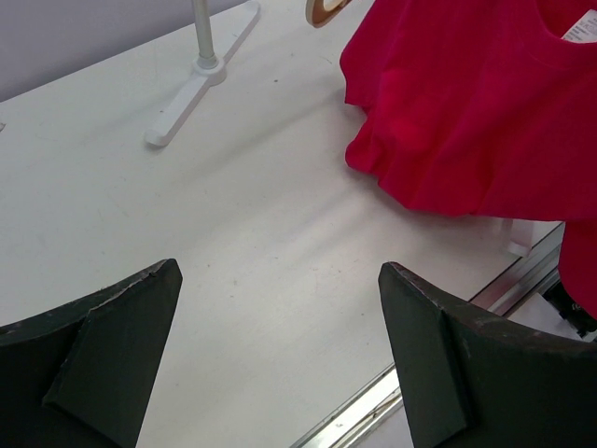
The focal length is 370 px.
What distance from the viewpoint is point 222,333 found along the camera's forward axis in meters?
0.47

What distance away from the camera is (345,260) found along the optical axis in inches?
20.41

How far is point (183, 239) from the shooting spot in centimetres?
52.5

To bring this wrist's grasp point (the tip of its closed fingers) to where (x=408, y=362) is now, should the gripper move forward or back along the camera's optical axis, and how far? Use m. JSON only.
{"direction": "back", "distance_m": 0.036}

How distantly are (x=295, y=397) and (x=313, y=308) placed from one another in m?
0.11

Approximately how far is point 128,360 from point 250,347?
1.237 feet

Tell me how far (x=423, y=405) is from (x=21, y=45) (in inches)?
29.77

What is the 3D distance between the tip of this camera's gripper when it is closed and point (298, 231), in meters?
0.39

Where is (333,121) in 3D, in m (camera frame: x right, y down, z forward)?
(0.071, -0.180, 0.622)

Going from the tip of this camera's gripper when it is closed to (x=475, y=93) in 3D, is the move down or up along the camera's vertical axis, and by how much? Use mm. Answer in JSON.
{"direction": "up", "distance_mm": 163}

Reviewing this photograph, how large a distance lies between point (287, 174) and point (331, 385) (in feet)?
1.02

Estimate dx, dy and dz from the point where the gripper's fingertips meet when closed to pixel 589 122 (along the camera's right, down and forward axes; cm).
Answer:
(27.9, -11.3, 18.3)

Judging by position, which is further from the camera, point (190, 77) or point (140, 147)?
point (190, 77)

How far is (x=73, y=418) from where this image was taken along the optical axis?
0.08 m

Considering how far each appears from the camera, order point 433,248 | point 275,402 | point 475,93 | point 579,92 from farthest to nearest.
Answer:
point 433,248 → point 275,402 → point 475,93 → point 579,92

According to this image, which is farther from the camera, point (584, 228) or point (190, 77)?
point (190, 77)

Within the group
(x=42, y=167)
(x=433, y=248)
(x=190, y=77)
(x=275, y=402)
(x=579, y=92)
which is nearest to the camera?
(x=579, y=92)

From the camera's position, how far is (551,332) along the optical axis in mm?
483

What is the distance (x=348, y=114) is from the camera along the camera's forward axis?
2.068 feet

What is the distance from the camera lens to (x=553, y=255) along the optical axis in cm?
53.3

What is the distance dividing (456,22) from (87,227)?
543 mm

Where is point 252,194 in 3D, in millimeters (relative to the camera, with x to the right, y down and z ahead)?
(-59, -50, 558)

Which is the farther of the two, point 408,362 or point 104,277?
point 104,277

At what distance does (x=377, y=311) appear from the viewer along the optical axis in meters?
0.49

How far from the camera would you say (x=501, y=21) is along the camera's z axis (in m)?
0.36

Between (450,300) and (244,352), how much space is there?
0.40 meters

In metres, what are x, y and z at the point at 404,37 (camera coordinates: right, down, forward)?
(0.138, -0.232, 0.445)
